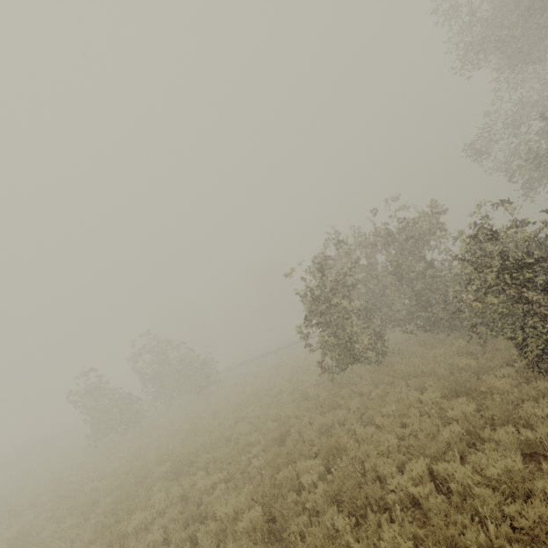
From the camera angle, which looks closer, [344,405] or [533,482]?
[533,482]

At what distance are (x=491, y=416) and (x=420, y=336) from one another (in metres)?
9.29

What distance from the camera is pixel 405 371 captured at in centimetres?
1088

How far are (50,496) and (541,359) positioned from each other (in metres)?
20.0

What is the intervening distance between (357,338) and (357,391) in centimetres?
212

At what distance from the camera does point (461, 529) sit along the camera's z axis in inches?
156

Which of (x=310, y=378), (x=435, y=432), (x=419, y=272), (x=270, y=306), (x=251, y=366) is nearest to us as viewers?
(x=435, y=432)

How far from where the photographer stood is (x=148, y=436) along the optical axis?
17.8 meters

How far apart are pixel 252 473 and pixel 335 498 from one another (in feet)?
9.53

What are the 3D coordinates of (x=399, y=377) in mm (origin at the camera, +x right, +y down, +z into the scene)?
(4747, 3935, 10604)

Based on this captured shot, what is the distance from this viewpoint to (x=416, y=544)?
448cm

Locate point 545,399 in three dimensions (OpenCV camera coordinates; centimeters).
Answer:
(589, 273, 606)

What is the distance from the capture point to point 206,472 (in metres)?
10.1

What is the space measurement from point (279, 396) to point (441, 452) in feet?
31.6

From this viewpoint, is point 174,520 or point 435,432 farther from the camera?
point 174,520

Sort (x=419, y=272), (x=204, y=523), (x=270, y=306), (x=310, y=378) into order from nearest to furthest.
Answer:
(x=204, y=523) → (x=419, y=272) → (x=310, y=378) → (x=270, y=306)

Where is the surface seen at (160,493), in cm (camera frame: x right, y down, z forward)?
(-364, 700, 891)

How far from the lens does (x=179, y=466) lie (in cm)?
1086

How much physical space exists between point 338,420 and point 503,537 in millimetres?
5663

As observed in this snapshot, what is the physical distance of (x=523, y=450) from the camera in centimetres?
540

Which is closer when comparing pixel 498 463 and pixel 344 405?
pixel 498 463
